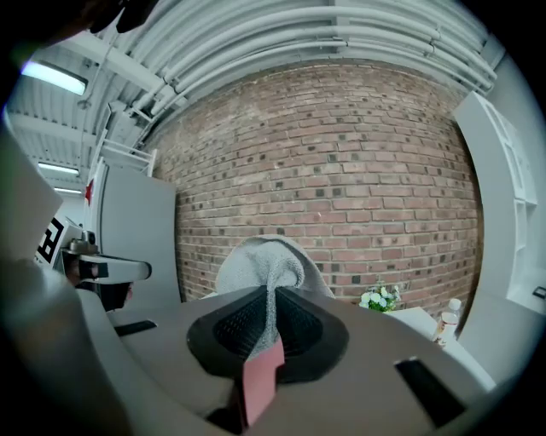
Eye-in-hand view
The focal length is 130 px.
Do you have the brick wall in sight? -> Yes.
Estimate how far the cloth at (266, 268) lies from the surface at (383, 243) in the physical scene. Reply in plain English. -> Around 641 mm.
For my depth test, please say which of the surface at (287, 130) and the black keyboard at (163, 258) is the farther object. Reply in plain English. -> This photo doesn't show any black keyboard.
